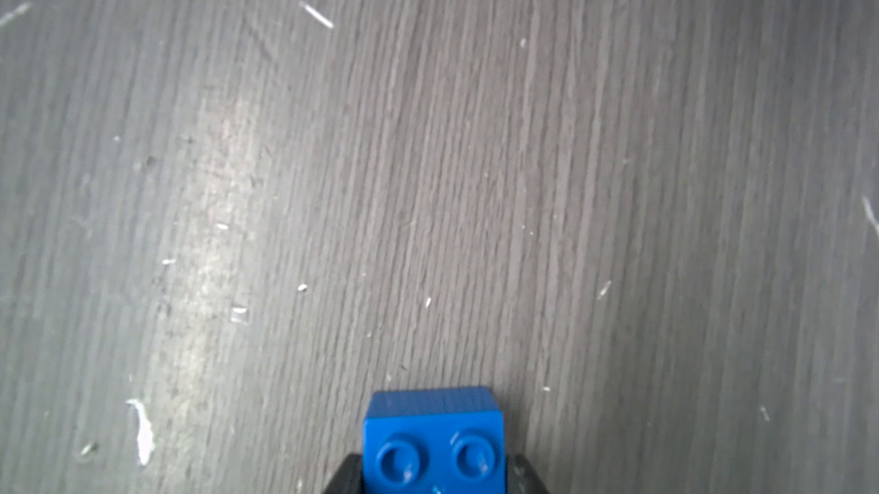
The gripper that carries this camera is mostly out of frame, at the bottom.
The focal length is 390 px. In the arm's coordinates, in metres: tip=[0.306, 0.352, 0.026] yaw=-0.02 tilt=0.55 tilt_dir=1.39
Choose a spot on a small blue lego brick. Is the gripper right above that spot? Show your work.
Small blue lego brick: pixel (435, 492)
Where the gripper would land: (450, 473)
Error right in the image ≈ -0.004 m
Error up in the image ≈ 0.001 m
Image right, in the arm's axes = (cos(yaw), sin(yaw)) = (cos(-0.02), sin(-0.02)) = (1.000, -0.020)
Image up, in the arm's axes = (-sin(yaw), cos(yaw)) = (0.020, 1.000)
Move = error right · image right + error up · image up = -0.004 · (1.000, -0.020) + 0.001 · (0.020, 1.000) = (-0.004, 0.001) m
Target = tip + move = (0.306, 0.352) + (-0.004, 0.001) = (0.302, 0.353) m
Length of the move = √((-0.004)² + 0.001²) = 0.004 m
Lined up (within 0.02 m)? 0.004 < 0.02, so yes
